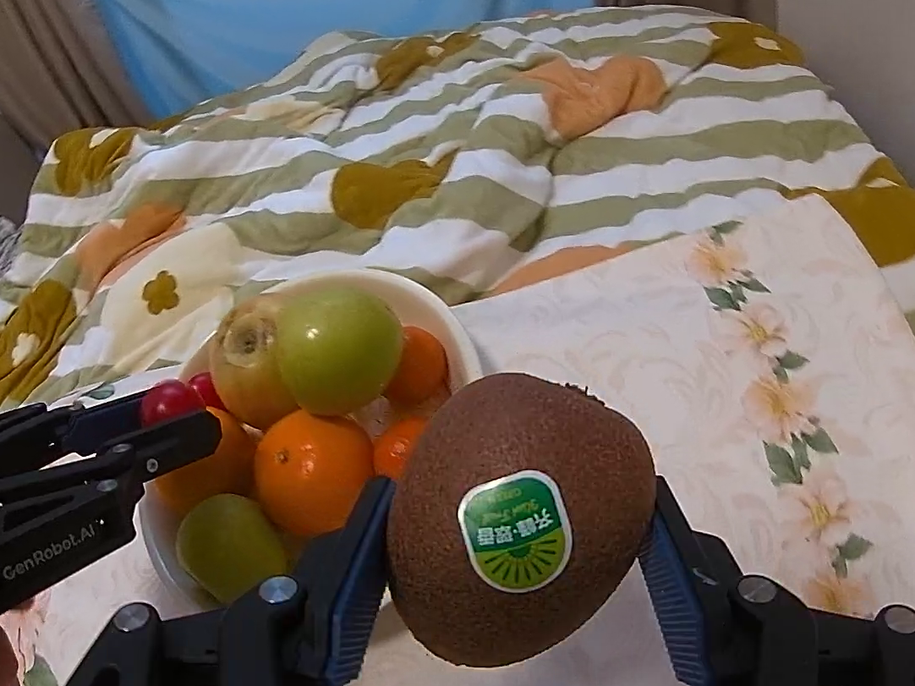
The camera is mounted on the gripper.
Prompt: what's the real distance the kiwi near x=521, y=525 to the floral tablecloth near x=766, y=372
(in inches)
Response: Roughly 7.8in.

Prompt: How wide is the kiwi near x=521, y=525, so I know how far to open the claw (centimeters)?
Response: 4.7cm, roughly.

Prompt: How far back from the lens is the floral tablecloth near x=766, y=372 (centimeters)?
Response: Maybe 23.7cm.

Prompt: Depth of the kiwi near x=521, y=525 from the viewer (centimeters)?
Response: Maybe 8.4cm.

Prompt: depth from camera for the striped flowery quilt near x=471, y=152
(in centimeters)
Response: Roughly 60.5cm.

